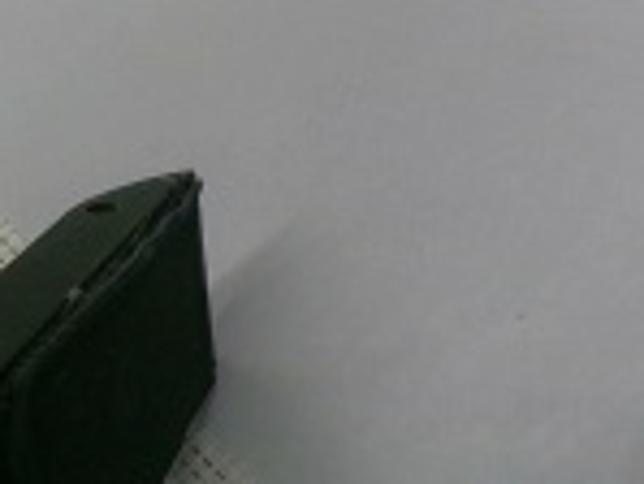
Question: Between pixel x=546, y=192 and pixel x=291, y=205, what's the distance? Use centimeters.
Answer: 3.0 centimeters

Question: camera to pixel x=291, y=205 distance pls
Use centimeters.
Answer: 11.1 centimeters

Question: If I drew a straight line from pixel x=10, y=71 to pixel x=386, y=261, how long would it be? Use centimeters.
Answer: 5.6 centimeters

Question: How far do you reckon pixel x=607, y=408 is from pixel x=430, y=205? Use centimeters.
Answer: 3.0 centimeters

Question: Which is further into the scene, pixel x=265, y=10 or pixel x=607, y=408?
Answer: pixel x=265, y=10

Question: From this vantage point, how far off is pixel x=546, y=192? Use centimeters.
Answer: 10.6 centimeters

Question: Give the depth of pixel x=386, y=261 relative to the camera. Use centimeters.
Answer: 10.6 centimeters

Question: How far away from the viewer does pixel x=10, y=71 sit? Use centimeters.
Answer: 12.6 centimeters

